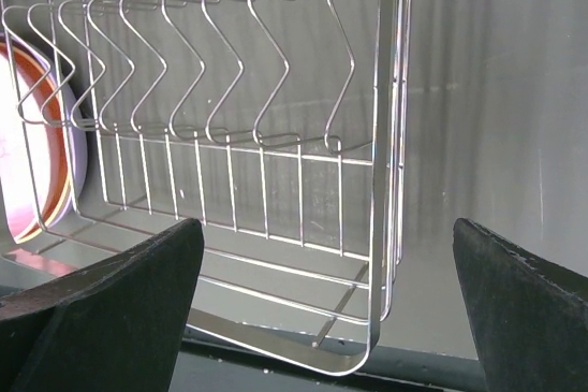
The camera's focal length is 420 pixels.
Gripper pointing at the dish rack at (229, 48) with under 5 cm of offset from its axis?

no

